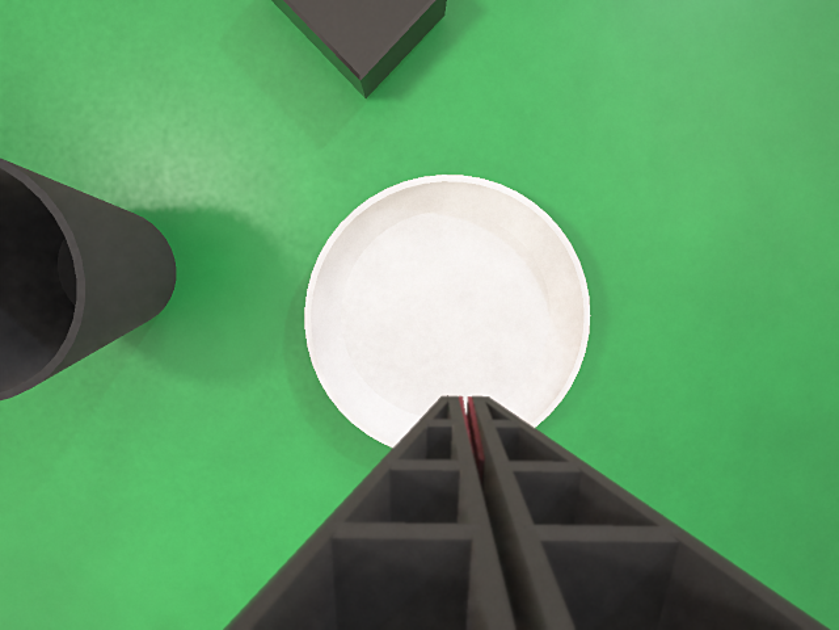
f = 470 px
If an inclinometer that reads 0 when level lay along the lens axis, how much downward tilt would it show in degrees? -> About 82°
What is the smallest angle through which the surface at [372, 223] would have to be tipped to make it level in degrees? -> About 40°
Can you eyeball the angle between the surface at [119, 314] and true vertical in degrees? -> About 9°
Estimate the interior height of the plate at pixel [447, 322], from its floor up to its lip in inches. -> About 0.6 inches
